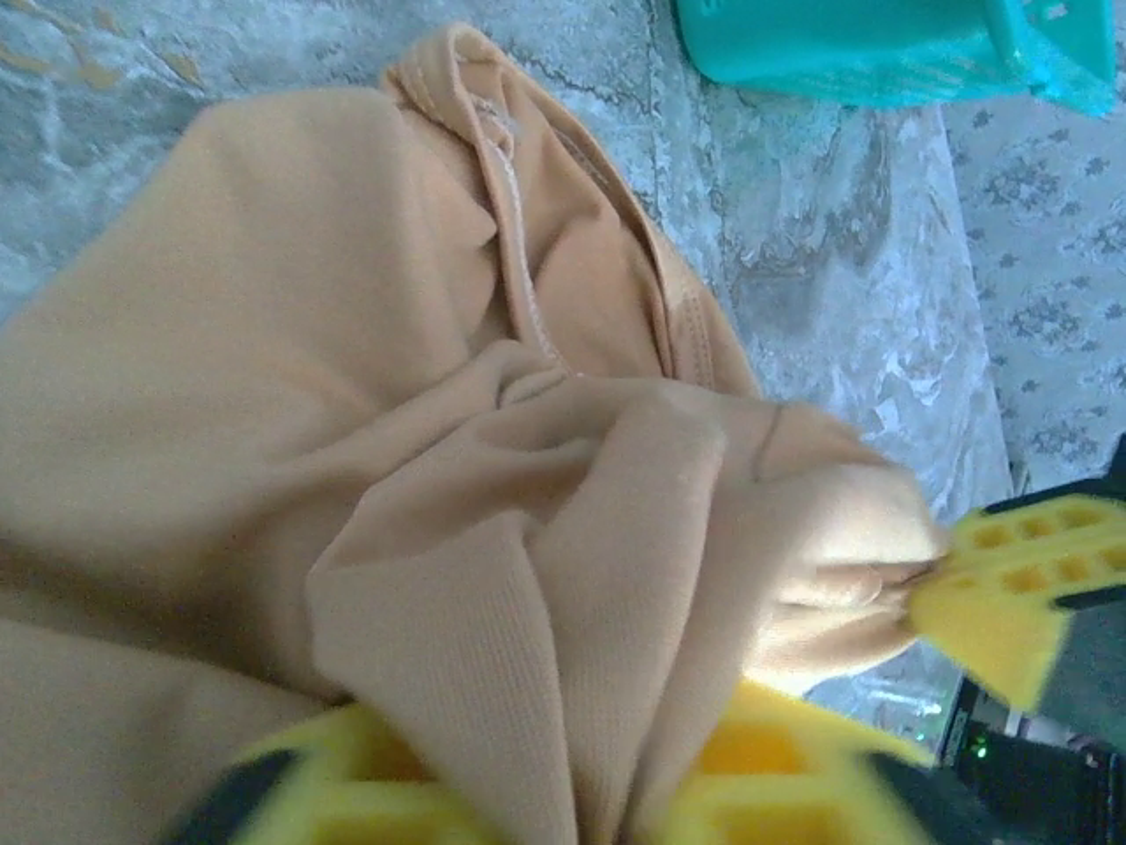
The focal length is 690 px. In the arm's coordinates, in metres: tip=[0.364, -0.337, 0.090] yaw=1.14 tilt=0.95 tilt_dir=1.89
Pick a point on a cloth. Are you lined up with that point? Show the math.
Cloth: pixel (528, 529)
Where the gripper would land if it went straight down: (330, 625)
Offset right in the picture ≈ -0.014 m, after correcting for the viewing angle (in raw pixels, the point is right of the landing spot)
Offset up in the picture ≈ 0.021 m
Picture right, in the arm's axes = (cos(yaw), sin(yaw)) = (cos(1.14), sin(1.14)) = (0.418, 0.909)
Picture up, in the arm's axes = (-sin(yaw), cos(yaw)) = (-0.909, 0.418)
Move = offset right × picture right + offset up × picture up = -0.014 × (0.418, 0.909) + 0.021 × (-0.909, 0.418) = (-0.025, -0.004) m
Target = tip + move = (0.364, -0.337) + (-0.025, -0.004) = (0.339, -0.341) m
Distance to move = √((-0.025)² + (-0.004)²) = 0.025 m
Lined up (within 0.02 m)? 0.025 ≥ 0.02, so no
